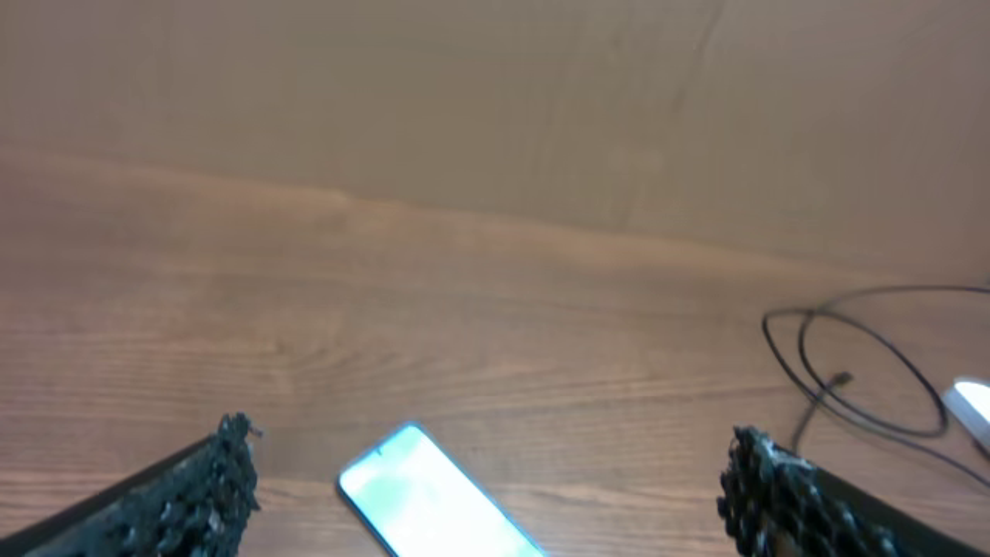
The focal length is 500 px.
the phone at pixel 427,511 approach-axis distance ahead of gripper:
17.4 centimetres
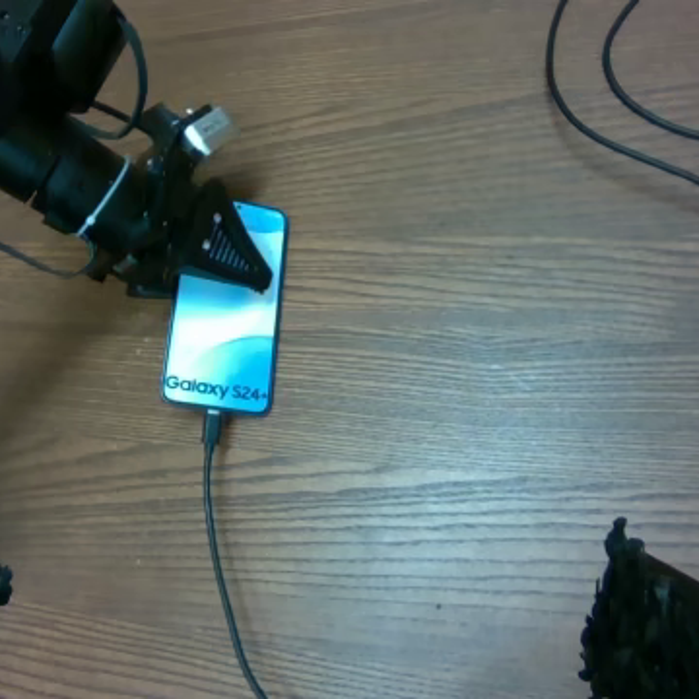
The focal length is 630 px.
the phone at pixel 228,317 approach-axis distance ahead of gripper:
34.1 centimetres
